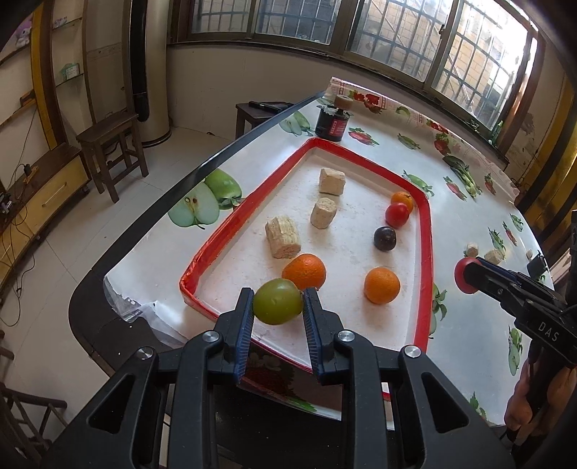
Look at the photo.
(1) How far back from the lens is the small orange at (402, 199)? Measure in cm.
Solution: ~26.7 centimetres
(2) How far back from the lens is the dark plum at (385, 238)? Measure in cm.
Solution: ~22.4 centimetres
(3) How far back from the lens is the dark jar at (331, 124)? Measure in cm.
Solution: ~36.8 centimetres
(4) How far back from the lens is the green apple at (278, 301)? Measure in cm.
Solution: ~11.2 centimetres
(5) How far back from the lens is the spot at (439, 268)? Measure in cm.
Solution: ~24.0 centimetres
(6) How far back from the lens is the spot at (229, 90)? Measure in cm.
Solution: ~140.7 centimetres
